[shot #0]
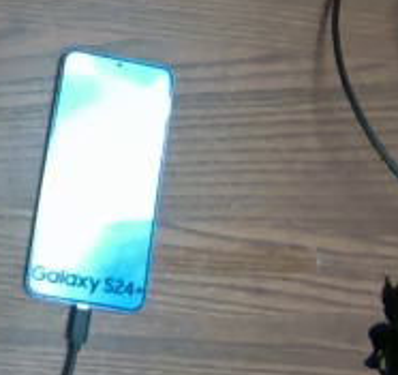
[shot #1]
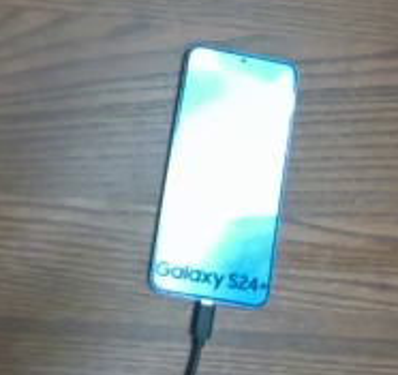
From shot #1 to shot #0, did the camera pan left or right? right
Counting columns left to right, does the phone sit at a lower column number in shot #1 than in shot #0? no
